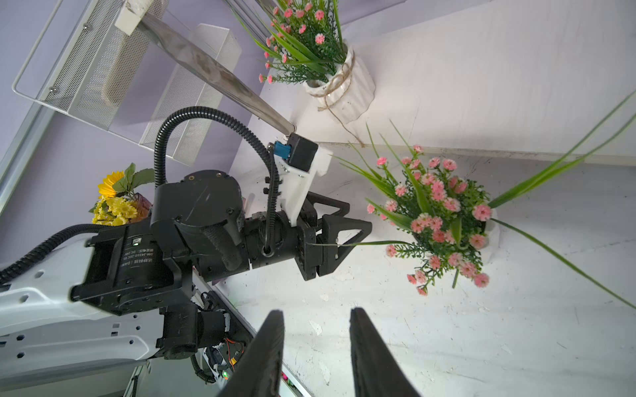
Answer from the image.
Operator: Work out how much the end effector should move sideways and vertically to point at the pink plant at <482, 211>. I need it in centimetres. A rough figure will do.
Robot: right: 12, up: 1
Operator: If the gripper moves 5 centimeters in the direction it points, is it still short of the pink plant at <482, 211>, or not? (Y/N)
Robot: Y
